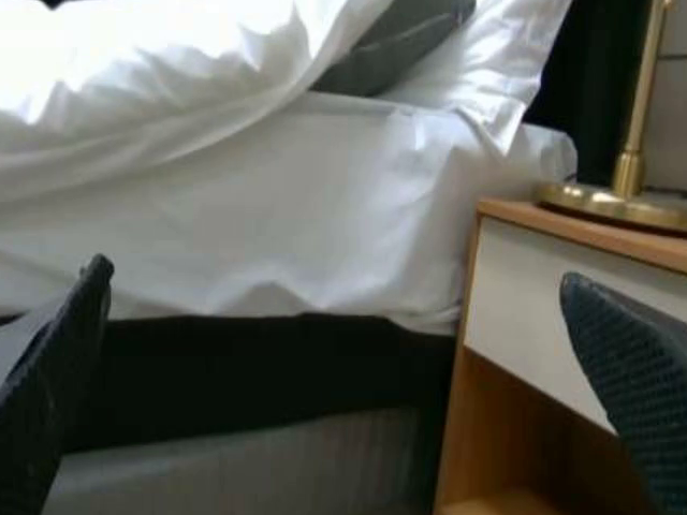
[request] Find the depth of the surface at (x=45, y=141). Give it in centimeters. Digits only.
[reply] 42.5
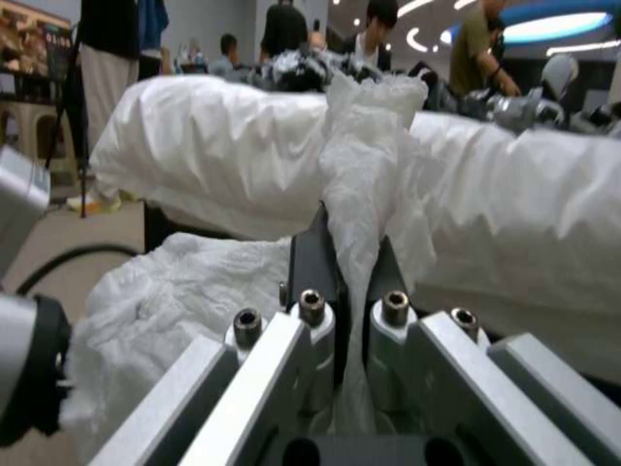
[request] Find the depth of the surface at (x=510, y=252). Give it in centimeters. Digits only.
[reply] 36.5
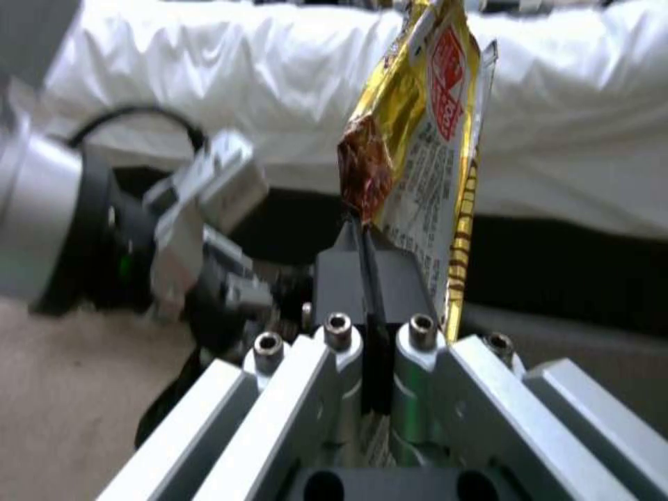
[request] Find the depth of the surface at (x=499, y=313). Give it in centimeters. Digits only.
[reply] 54.1
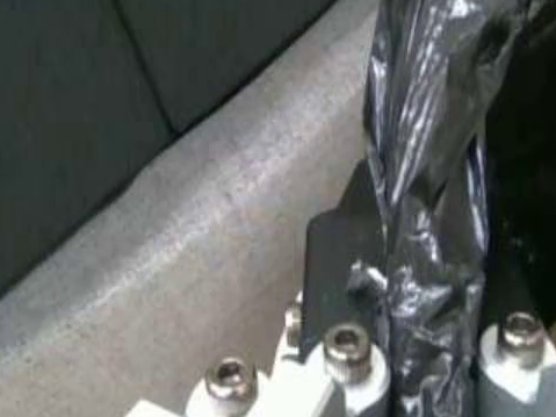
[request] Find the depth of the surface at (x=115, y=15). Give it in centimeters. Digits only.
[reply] 20.4
